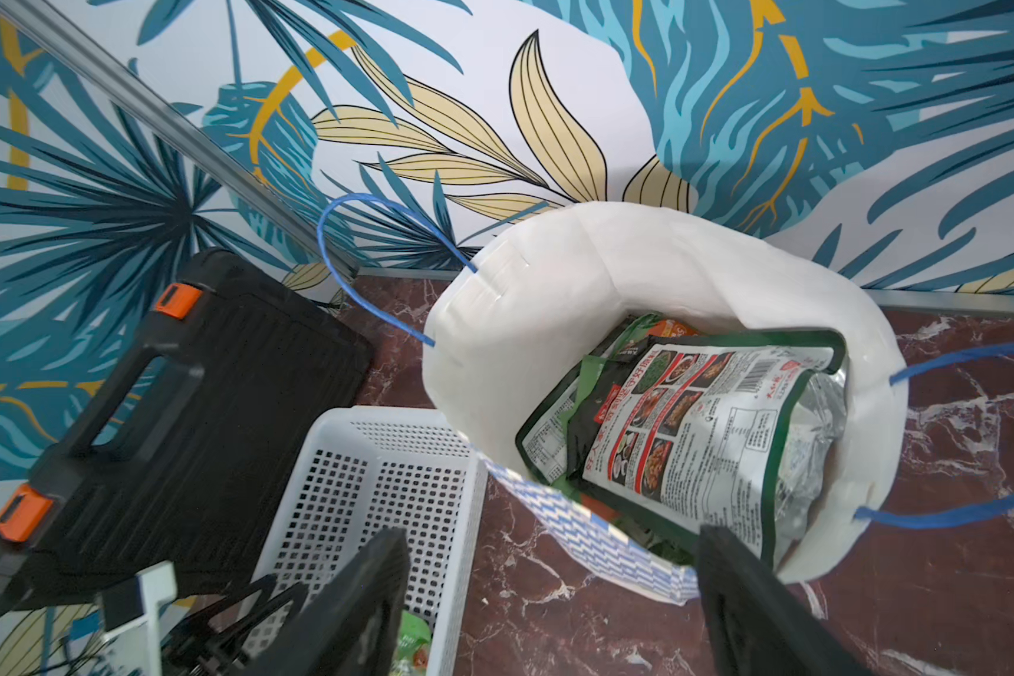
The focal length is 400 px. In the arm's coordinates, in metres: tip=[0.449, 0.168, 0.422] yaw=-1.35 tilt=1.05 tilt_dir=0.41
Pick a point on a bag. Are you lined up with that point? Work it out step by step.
Bag: pixel (596, 262)
Spot straight below the gripper: (640, 569)
Offset right in the picture ≈ -0.023 m
Offset up in the picture ≈ 0.256 m
Picture right, in the arm's axes = (cos(yaw), sin(yaw)) = (cos(-1.35), sin(-1.35)) = (0.219, -0.976)
Picture up, in the arm's axes = (-sin(yaw), cos(yaw)) = (0.976, 0.219)
Move = offset right * picture right + offset up * picture up = -0.023 * (0.219, -0.976) + 0.256 * (0.976, 0.219) = (0.245, 0.079) m
Target = tip + move = (0.449, 0.168) + (0.245, 0.079) = (0.694, 0.247) m
Length of the move = sqrt(0.245^2 + 0.079^2) = 0.257 m
Lined up (within 0.02 m)? 0.257 >= 0.02, so no
